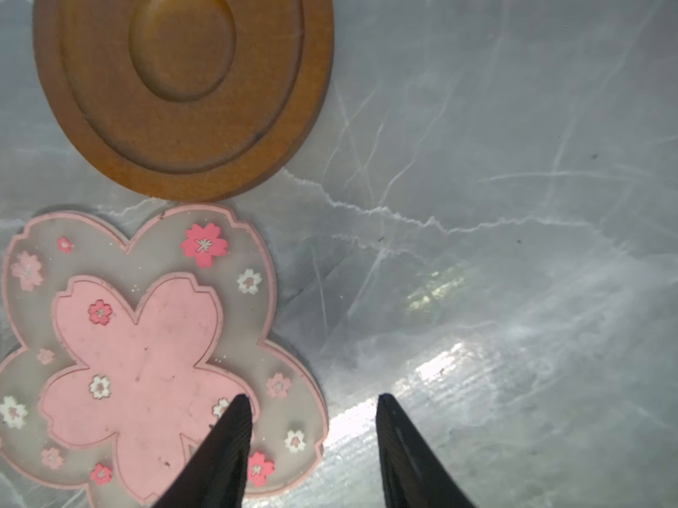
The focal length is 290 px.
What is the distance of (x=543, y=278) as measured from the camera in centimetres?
11.5

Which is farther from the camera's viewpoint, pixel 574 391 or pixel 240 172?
pixel 574 391

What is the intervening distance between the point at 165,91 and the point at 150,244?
5.6cm

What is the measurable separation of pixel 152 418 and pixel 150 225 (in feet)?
0.26

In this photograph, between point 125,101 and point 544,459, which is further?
point 544,459

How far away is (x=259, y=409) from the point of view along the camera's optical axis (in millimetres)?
121

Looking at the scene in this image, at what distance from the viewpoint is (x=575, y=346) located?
0.387 ft

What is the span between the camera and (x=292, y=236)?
0.369 ft

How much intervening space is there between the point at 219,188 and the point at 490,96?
103 mm

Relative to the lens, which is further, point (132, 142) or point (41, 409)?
point (41, 409)

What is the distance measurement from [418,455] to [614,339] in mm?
97

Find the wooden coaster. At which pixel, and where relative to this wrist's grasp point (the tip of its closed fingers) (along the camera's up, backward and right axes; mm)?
[180,92], offset (104, -3, -48)

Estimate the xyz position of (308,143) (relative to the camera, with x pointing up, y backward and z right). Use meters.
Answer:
(0.040, -0.108, -0.012)

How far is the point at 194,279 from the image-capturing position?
4.49 inches

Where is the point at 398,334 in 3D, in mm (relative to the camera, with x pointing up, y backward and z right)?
(-30, -117, 23)

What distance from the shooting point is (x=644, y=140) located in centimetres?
10.9

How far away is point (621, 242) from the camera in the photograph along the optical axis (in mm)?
113

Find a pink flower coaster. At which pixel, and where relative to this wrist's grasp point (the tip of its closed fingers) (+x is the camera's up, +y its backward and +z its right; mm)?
[149,352], offset (8, -23, -72)

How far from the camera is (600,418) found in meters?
0.12
